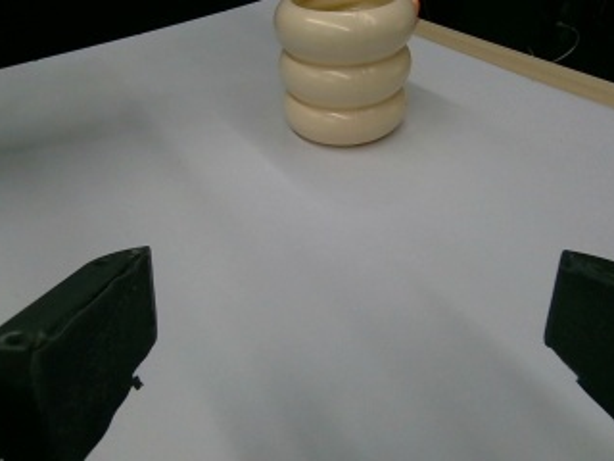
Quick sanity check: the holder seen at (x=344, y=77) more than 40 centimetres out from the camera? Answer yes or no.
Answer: no
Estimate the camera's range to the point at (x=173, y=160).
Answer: about 33.1 centimetres
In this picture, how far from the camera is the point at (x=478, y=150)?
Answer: about 32.0 centimetres
